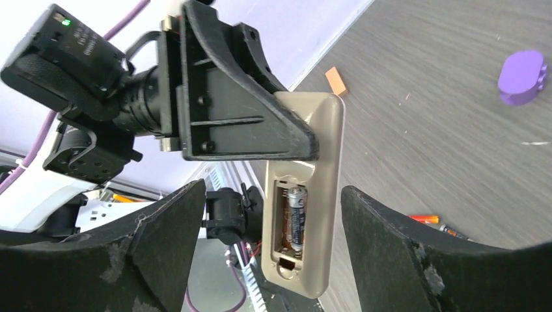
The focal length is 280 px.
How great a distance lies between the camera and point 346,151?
0.520 meters

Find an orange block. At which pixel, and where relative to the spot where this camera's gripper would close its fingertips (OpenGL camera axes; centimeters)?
(335, 81), offset (12.2, 17.2, -43.0)

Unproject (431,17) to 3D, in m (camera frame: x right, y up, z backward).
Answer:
(0.276, 0.251, -0.499)

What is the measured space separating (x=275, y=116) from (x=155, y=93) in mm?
103

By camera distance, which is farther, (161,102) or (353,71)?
(353,71)

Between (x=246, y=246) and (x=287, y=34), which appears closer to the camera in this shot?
(x=246, y=246)

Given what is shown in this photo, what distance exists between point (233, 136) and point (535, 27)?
1.542 feet

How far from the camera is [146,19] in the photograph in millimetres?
534

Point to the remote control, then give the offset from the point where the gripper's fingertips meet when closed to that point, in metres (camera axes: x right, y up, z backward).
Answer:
(327,156), offset (0.032, 0.017, -0.011)

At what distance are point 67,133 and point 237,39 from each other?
19.2 cm

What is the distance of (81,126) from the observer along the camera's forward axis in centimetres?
23.9

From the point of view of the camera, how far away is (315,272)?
6.85 inches

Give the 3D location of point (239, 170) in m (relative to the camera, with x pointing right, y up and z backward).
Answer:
(-0.096, -0.034, -0.702)

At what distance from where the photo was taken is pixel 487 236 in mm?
342

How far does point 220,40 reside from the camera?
176 millimetres

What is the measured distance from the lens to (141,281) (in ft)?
0.266

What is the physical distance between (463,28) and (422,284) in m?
0.529

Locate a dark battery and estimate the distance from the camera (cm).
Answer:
(297, 218), 17.1 cm

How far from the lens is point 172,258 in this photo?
105mm

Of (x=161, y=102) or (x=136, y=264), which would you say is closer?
(x=136, y=264)
